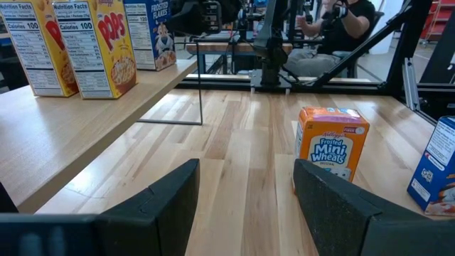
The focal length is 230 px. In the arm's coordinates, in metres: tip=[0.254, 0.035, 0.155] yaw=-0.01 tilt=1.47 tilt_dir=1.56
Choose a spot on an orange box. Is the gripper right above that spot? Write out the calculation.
Orange box: at (332, 128)
Spot straight below the gripper: below the image
Error right in the image ≈ 0.112 m
Error up in the image ≈ 0.159 m
Image right, in the arm's axes = (cos(yaw), sin(yaw)) = (cos(-0.01), sin(-0.01)) = (1.000, -0.010)
Image up, in the arm's axes = (-sin(yaw), cos(yaw)) = (0.010, 1.000)
Move = error right × image right + error up × image up = 0.112 × (1.000, -0.010) + 0.159 × (0.010, 1.000) = (0.114, 0.158) m
Goal = tip + move = (0.254, 0.035) + (0.114, 0.158) = (0.368, 0.193) m
Length of the move = √(0.114² + 0.158²) = 0.195 m
Lined up (within 0.02 m)? 0.195 ≥ 0.02, so no
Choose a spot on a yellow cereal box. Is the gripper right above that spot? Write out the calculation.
Yellow cereal box: at (92, 20)
Spot straight below the gripper: below the image
Error right in the image ≈ -0.144 m
Error up in the image ≈ 0.161 m
Image right, in the arm's axes = (cos(yaw), sin(yaw)) = (cos(-0.01), sin(-0.01)) = (1.000, -0.010)
Image up, in the arm's axes = (-sin(yaw), cos(yaw)) = (0.010, 1.000)
Move = error right × image right + error up × image up = -0.144 × (1.000, -0.010) + 0.161 × (0.010, 1.000) = (-0.142, 0.162) m
Goal = tip + move = (0.254, 0.035) + (-0.142, 0.162) = (0.112, 0.197) m
Length of the move = √((-0.142)² + 0.162²) = 0.215 m
Lined up (within 0.02 m)? 0.215 ≥ 0.02, so no
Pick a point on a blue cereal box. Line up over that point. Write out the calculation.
Blue cereal box: at (431, 185)
Spot straight below the gripper: below the image
Error right in the image ≈ 0.241 m
Error up in the image ≈ 0.137 m
Image right, in the arm's axes = (cos(yaw), sin(yaw)) = (cos(-0.01), sin(-0.01)) = (1.000, -0.010)
Image up, in the arm's axes = (-sin(yaw), cos(yaw)) = (0.010, 1.000)
Move = error right × image right + error up × image up = 0.241 × (1.000, -0.010) + 0.137 × (0.010, 1.000) = (0.242, 0.135) m
Goal = tip + move = (0.254, 0.035) + (0.242, 0.135) = (0.496, 0.170) m
Length of the move = √(0.242² + 0.135²) = 0.277 m
Already lined up (within 0.02 m)? 0.277 ≥ 0.02, so no
